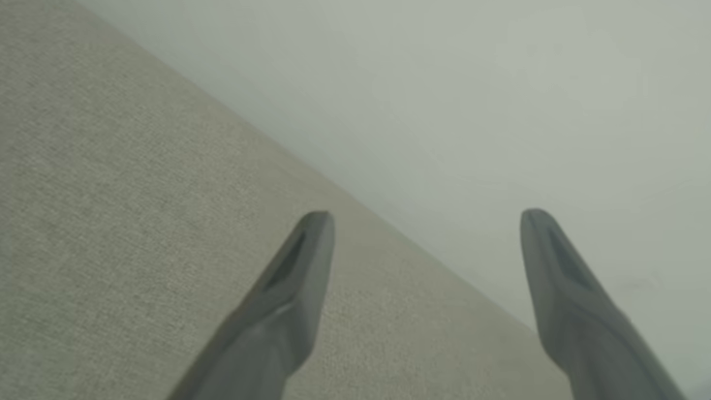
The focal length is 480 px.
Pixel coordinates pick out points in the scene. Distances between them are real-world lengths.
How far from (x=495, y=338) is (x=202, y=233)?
13.16 inches

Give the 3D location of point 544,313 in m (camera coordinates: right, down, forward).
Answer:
(0.034, 0.021, 0.082)

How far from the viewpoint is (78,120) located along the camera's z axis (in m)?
0.31

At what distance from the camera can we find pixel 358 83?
60.5cm

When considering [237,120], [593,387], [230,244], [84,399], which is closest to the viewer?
[593,387]

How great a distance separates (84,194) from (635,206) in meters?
0.74

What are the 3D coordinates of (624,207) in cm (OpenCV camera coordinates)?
(43.6, 1.3, 71.3)

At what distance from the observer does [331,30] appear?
1.871ft

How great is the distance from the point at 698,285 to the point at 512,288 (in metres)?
0.38

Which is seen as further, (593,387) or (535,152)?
(535,152)

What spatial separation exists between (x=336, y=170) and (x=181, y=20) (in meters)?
0.26

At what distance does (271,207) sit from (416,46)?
1.017 ft

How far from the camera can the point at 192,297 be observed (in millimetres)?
275

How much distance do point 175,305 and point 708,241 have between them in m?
0.87

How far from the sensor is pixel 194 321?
26.6 centimetres

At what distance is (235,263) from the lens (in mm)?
312

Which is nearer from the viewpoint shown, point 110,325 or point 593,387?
point 593,387

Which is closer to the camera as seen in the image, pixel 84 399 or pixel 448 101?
pixel 84 399

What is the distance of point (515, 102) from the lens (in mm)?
615

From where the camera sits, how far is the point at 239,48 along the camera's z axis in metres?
0.58

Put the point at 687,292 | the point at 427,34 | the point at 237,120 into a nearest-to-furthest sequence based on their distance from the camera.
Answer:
1. the point at 237,120
2. the point at 427,34
3. the point at 687,292

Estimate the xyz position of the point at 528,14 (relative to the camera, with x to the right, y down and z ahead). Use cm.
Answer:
(21.0, -23.0, 55.3)

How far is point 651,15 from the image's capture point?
548 millimetres
